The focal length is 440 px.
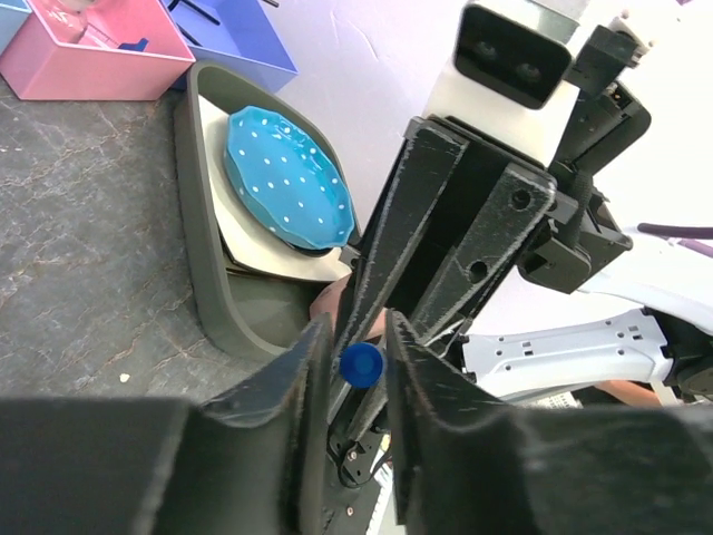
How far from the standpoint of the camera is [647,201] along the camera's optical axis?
1.932 ft

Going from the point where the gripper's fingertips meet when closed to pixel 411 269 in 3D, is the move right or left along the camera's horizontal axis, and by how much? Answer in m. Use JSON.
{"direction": "right", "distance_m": 0.023}

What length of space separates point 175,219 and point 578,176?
358mm

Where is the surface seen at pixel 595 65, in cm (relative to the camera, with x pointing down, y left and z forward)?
(-7.2, -8.2, 15.3)

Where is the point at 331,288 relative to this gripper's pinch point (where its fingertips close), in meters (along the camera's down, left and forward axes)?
(0.003, 0.035, 0.361)

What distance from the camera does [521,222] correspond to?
0.552 ft

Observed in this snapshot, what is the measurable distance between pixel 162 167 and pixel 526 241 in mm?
388

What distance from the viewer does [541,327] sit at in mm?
722

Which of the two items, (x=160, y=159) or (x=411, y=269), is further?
(x=160, y=159)

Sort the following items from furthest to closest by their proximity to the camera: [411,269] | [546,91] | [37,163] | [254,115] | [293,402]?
[254,115] > [37,163] > [411,269] > [546,91] > [293,402]

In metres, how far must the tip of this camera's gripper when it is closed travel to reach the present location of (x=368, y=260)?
0.04

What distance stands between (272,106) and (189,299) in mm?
293

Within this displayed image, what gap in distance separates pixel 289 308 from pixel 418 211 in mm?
348

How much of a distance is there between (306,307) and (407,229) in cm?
36.6

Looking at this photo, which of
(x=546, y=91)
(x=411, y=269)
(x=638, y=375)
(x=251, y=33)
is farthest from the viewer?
(x=251, y=33)

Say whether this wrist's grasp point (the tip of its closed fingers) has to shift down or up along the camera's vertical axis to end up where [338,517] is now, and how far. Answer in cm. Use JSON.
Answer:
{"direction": "down", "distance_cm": 22.8}

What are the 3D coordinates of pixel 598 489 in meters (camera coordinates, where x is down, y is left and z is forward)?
(0.016, -0.017, 0.031)

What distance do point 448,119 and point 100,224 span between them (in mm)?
313

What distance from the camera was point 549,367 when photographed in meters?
0.44

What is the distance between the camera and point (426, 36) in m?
0.64

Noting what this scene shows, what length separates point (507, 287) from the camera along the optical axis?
71.9 centimetres

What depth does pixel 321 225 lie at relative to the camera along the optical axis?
0.53 metres

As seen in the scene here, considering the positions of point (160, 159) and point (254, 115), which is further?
point (254, 115)

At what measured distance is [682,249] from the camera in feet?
1.10

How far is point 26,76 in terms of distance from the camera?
336 millimetres

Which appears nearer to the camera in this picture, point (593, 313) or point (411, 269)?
point (411, 269)

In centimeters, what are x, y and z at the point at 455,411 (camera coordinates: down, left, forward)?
(2.4, -1.5, 7.2)
